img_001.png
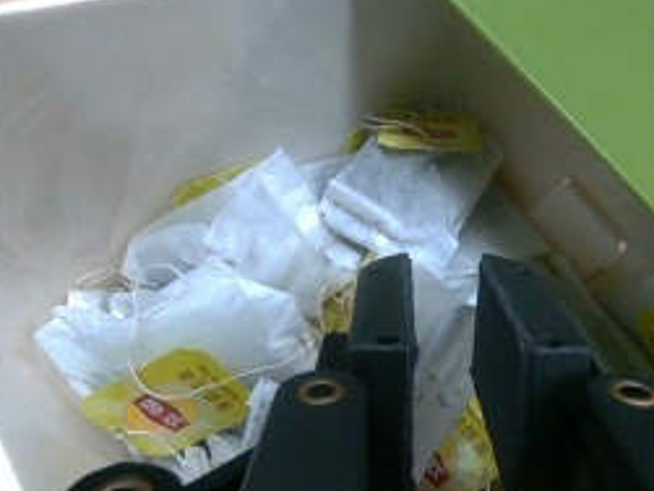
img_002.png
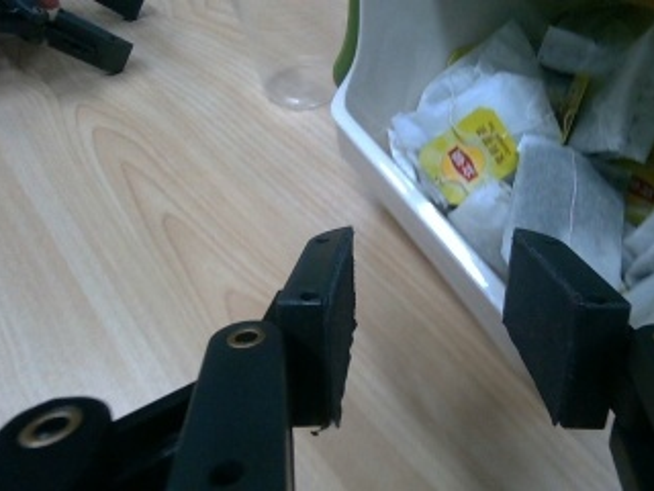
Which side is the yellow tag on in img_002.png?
right
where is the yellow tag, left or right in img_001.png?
left
